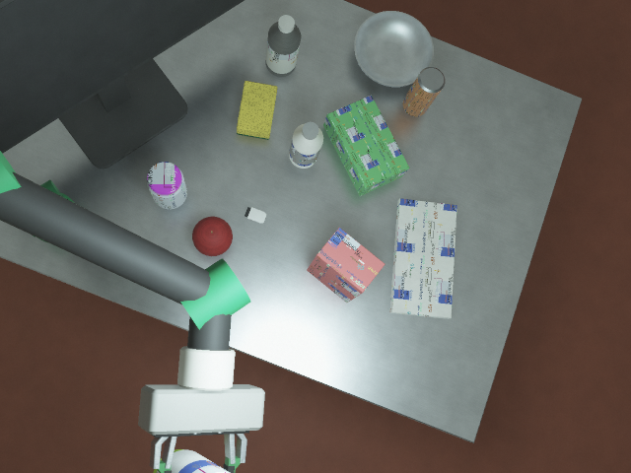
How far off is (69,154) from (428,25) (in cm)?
125.9

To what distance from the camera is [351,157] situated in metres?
1.351

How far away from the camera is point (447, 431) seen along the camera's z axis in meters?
1.334

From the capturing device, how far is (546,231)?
81.75 inches

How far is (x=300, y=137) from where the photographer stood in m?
1.287

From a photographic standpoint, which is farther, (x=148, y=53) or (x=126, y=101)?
(x=126, y=101)

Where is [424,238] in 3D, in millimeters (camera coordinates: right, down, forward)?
(216, 5, 1381)

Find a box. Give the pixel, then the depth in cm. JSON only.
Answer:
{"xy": [365, 145], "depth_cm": 135.9}

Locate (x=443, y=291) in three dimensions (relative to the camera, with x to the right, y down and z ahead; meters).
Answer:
(0.250, 0.107, 1.365)

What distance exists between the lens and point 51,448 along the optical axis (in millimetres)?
1809

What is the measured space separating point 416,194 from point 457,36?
95.1 cm

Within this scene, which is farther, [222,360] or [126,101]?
[126,101]

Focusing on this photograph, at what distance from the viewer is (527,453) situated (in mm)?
1942

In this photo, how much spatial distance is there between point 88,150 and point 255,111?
0.333m

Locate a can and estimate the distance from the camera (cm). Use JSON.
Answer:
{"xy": [423, 92], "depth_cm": 133.2}

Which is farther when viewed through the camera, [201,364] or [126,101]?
[126,101]

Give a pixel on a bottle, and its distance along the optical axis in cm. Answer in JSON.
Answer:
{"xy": [306, 145], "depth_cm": 129.0}

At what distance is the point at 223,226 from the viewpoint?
1299 mm

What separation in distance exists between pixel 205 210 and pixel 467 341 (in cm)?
57.5

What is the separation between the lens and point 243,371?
1.901 meters

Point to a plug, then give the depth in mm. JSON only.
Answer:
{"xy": [255, 215], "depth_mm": 1364}
